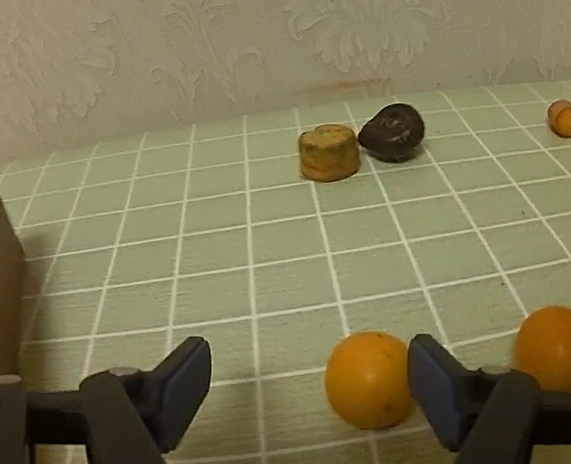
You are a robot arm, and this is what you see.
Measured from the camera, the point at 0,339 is 20.5 centimeters away.
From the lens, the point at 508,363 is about 18.9 centimeters away.
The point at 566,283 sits 21.7 centimeters from the camera.
